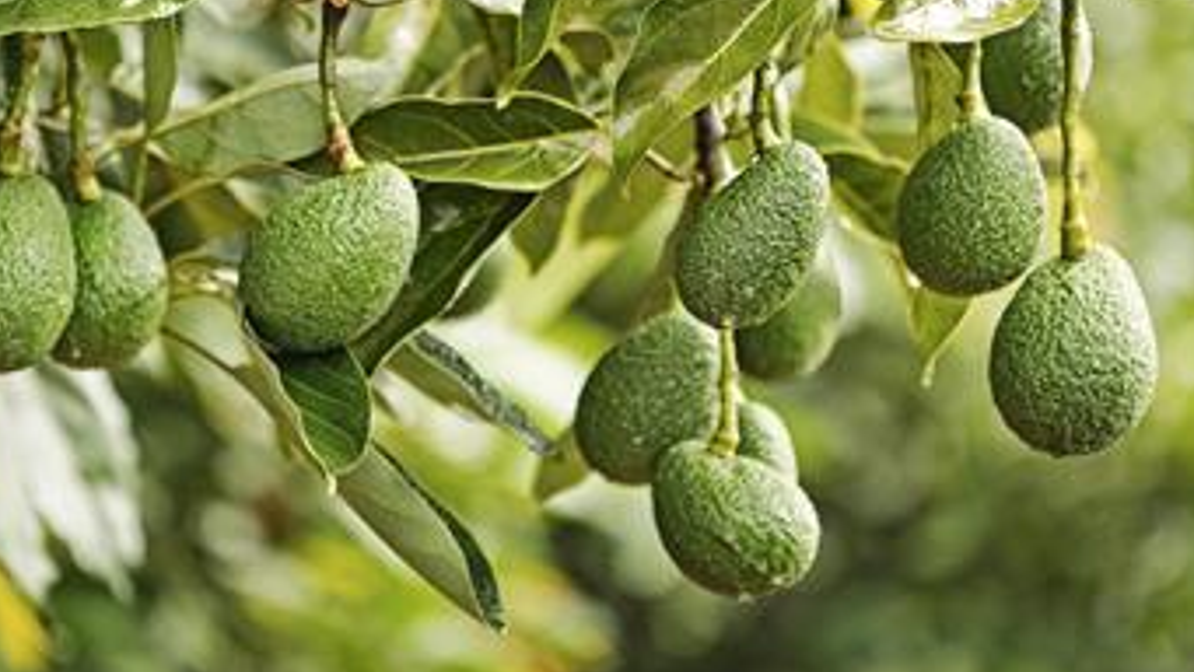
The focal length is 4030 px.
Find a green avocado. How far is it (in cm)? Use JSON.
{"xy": [1073, 355], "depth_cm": 166.4}
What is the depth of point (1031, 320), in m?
1.675
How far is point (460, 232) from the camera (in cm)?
181.8
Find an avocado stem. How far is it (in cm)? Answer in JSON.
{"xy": [1073, 113], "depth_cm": 169.9}
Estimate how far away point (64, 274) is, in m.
1.701
